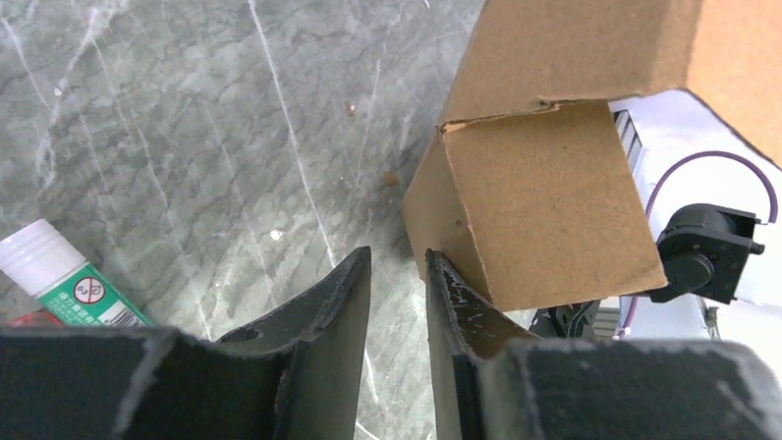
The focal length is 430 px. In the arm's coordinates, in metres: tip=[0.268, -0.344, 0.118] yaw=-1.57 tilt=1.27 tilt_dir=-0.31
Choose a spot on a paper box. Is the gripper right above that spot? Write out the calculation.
Paper box: at (478, 204)
Spot straight below the gripper: (398, 256)
Gap right in the picture ≈ -0.003 m
Gap up in the picture ≈ 0.011 m
Picture right, in the arm's axes = (cos(yaw), sin(yaw)) = (cos(-1.57), sin(-1.57)) = (0.001, -1.000)
Picture up, in the arm's axes = (-sin(yaw), cos(yaw)) = (1.000, 0.001)
Move = gap right × picture right + gap up × picture up = -0.003 × (0.001, -1.000) + 0.011 × (1.000, 0.001) = (0.011, 0.003) m
Goal = tip + move = (0.268, -0.344) + (0.011, 0.003) = (0.279, -0.341) m
Length of the move = √(0.011² + 0.003²) = 0.011 m
Lined up (within 0.02 m)? 0.011 < 0.02, so yes
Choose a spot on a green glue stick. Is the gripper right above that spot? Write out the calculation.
Green glue stick: at (44, 265)
Spot straight below the gripper: (398, 256)
Gap right in the picture ≈ -0.091 m
Gap up in the picture ≈ -0.005 m
Picture right, in the arm's axes = (cos(yaw), sin(yaw)) = (cos(-1.57), sin(-1.57)) = (0.001, -1.000)
Picture up, in the arm's axes = (-sin(yaw), cos(yaw)) = (1.000, 0.001)
Move = gap right × picture right + gap up × picture up = -0.091 × (0.001, -1.000) + (-0.005) × (1.000, 0.001) = (-0.005, 0.091) m
Goal = tip + move = (0.268, -0.344) + (-0.005, 0.091) = (0.263, -0.253) m
Length of the move = √((-0.005)² + 0.091²) = 0.091 m
Lined up (within 0.02 m)? 0.091 ≥ 0.02, so no
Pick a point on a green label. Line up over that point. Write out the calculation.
Green label: at (84, 302)
Spot straight below the gripper: (398, 256)
Gap right in the picture ≈ -0.077 m
Gap up in the picture ≈ -0.017 m
Picture right, in the arm's axes = (cos(yaw), sin(yaw)) = (cos(-1.57), sin(-1.57)) = (0.001, -1.000)
Picture up, in the arm's axes = (-sin(yaw), cos(yaw)) = (1.000, 0.001)
Move = gap right × picture right + gap up × picture up = -0.077 × (0.001, -1.000) + (-0.017) × (1.000, 0.001) = (-0.017, 0.077) m
Goal = tip + move = (0.268, -0.344) + (-0.017, 0.077) = (0.251, -0.267) m
Length of the move = √((-0.017)² + 0.077²) = 0.079 m
Lined up before moving (within 0.02 m)? 0.079 ≥ 0.02, so no
